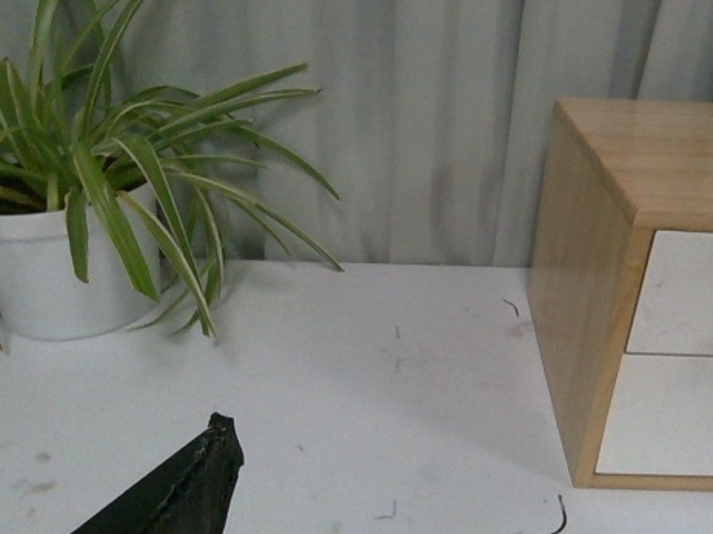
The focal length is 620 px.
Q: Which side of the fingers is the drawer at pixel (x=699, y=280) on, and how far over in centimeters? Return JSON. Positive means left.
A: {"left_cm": -14.5}
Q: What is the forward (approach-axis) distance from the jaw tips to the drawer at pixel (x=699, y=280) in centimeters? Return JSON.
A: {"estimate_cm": 21.9}
